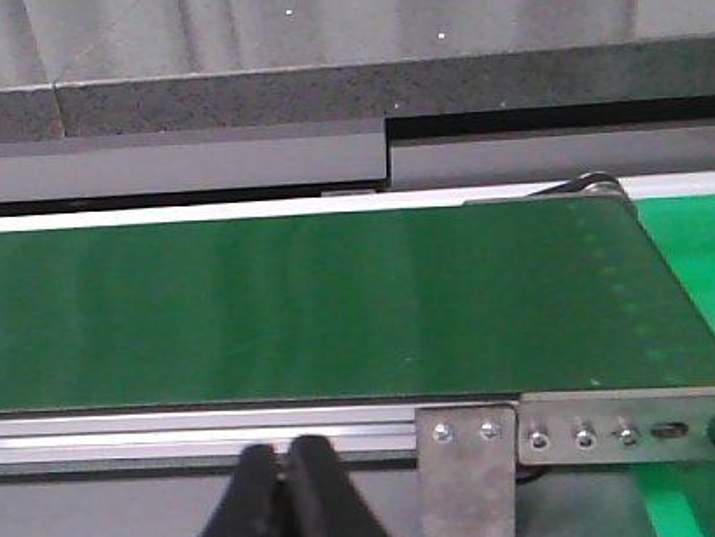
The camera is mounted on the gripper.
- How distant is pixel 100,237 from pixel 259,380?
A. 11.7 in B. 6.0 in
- B. 6.0 in
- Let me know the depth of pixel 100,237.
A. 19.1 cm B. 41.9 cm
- B. 41.9 cm
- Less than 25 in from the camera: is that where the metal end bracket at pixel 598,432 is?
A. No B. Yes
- B. Yes
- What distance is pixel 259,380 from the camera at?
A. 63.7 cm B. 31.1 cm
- B. 31.1 cm
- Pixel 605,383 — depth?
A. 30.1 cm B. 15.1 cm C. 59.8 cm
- A. 30.1 cm
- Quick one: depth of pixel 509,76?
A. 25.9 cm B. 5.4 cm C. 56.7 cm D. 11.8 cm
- C. 56.7 cm
